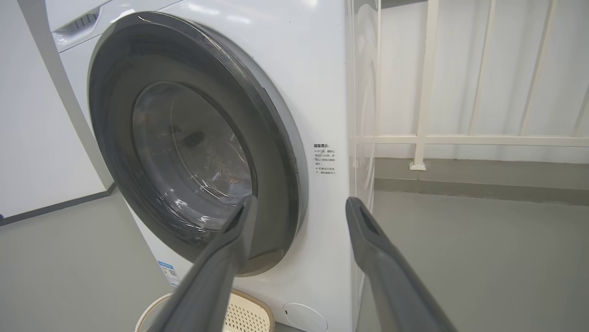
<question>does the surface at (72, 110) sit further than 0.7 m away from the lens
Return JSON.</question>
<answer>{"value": true}</answer>
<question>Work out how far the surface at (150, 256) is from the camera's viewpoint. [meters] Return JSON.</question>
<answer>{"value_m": 0.830}</answer>
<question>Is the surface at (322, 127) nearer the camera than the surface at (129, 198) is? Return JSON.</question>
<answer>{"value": true}</answer>
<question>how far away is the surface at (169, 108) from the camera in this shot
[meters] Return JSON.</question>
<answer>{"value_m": 0.452}</answer>
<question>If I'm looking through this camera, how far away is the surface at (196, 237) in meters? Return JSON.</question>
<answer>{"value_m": 0.455}</answer>
